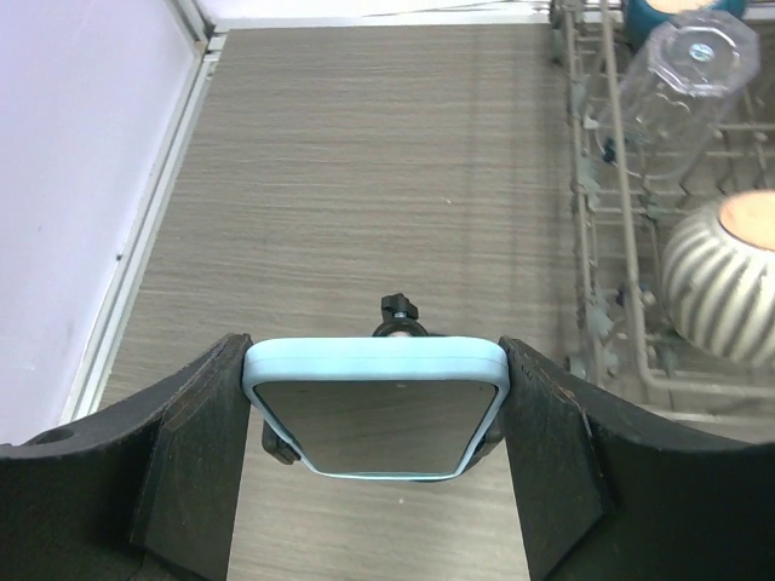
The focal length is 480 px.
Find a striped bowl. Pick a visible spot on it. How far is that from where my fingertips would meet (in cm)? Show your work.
Where the fingertips would meet: pixel (377, 351), depth ≈ 14.9 cm
Striped bowl: pixel (717, 291), depth ≈ 25.2 cm
Forward = object depth − fingertip depth = 25.2 − 14.9 = 10.3 cm
Right of the fingertips ≈ 17.9 cm
Down from the fingertips ≈ -1.9 cm
Distance = √(forward² + right² + down²) = √(10.3² + 17.9² + (-1.9)²) = 20.7 cm
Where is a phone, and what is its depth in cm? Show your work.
Pixel: (369, 408)
Edge pixels: (258, 408), (499, 408)
Apparent size = 499 − 258 = 241 px
Actual size ≈ 7.0 cm
Distance from the camera = focal length × actual size ÷ apparent size = 480 × 7.0 ÷ 241 = 13.9 cm
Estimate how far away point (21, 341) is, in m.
0.408
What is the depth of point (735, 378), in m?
0.343
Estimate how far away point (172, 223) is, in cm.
46.3
